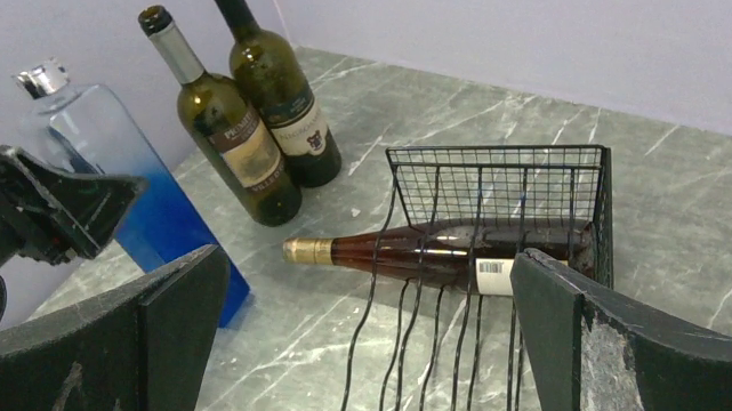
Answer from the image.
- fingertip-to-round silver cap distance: 0.357 m.
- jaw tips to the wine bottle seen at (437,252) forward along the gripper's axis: 0.187 m.
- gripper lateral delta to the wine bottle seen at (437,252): Right by 0.053 m.
